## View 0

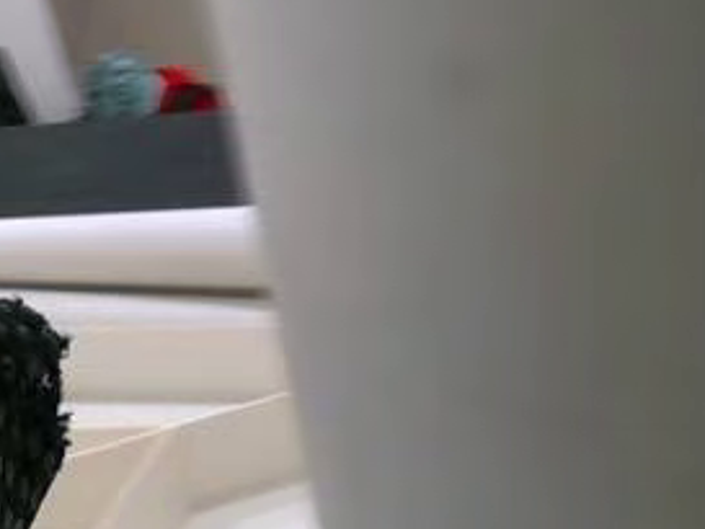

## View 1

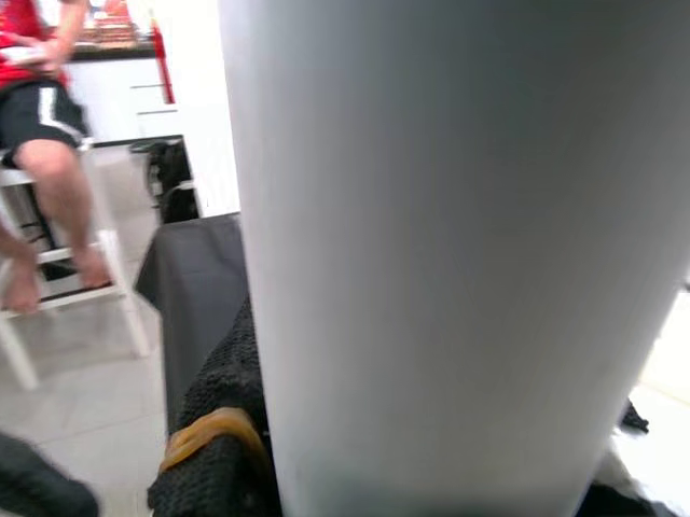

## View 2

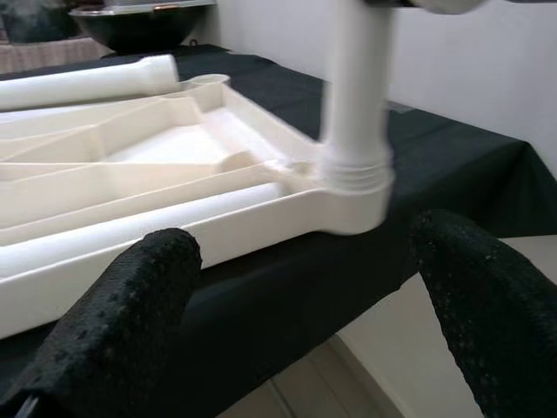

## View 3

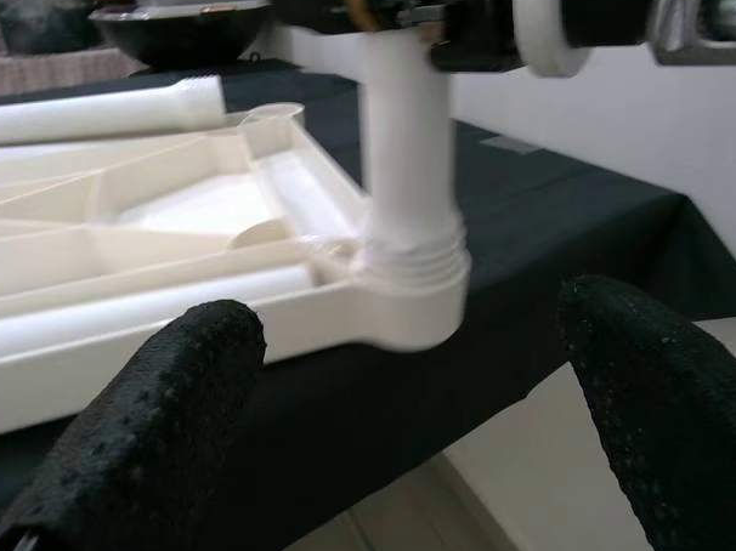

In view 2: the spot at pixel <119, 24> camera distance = 839 millimeters
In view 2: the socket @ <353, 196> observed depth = 238 millimeters
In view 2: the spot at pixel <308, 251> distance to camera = 243 millimeters
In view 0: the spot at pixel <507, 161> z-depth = 43 millimeters
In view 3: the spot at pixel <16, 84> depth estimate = 1033 millimeters
